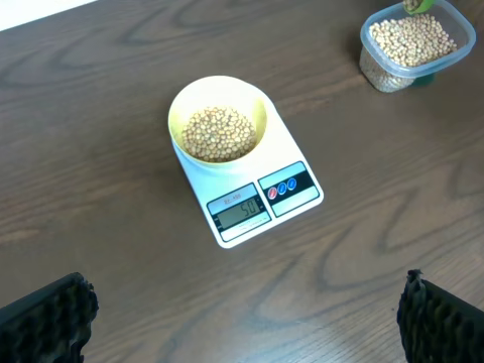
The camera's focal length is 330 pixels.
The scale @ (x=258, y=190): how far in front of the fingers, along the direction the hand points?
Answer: around 0.306 meters
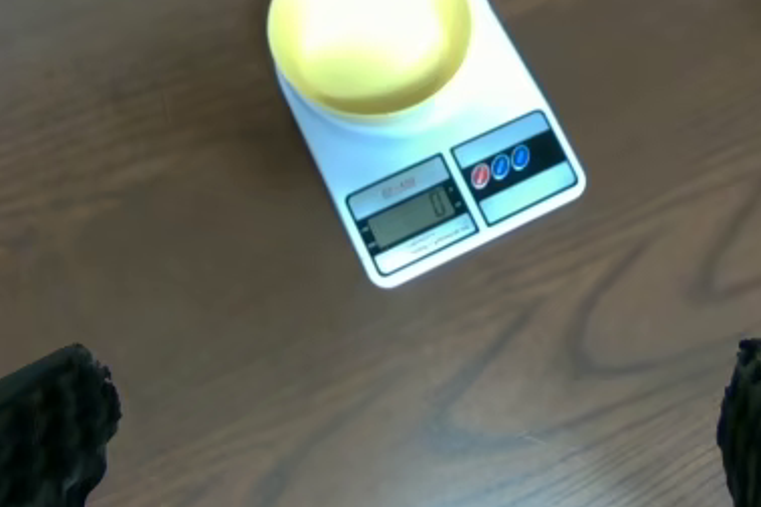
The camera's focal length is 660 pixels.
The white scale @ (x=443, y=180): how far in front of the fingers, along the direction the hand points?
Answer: around 0.295 meters
